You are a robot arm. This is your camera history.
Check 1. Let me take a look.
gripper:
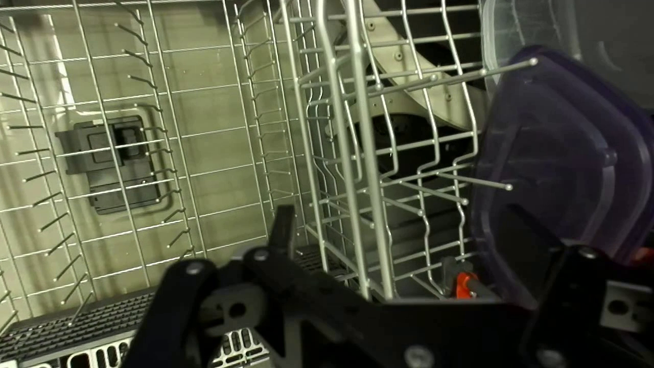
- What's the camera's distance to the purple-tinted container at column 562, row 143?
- 222 mm
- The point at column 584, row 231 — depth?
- 215 mm
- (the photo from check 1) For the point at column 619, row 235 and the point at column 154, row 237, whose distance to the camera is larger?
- the point at column 154, row 237
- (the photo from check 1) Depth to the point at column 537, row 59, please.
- 238 mm
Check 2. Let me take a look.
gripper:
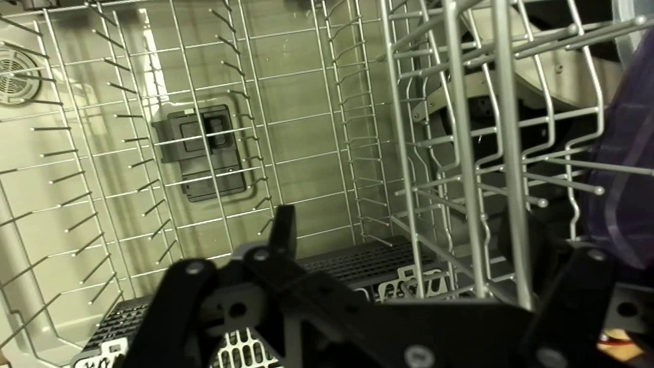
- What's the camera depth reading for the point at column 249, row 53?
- 591 mm
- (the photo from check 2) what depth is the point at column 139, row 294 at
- 619 mm
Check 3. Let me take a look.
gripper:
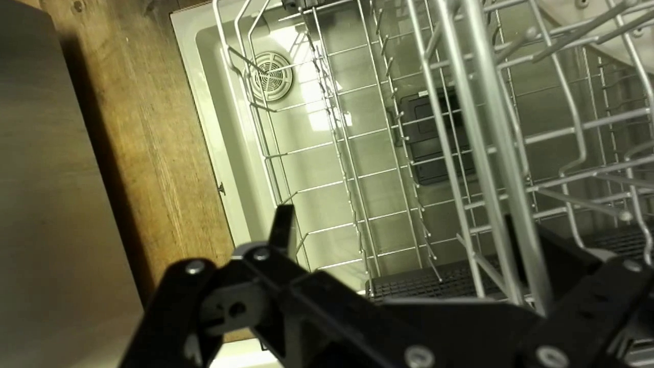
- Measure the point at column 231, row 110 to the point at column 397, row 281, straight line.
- 381 mm
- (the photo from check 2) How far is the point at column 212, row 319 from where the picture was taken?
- 110 mm
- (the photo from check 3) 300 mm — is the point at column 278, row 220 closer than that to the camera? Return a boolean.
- true
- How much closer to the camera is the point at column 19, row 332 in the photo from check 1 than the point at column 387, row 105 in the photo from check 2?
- 154 mm
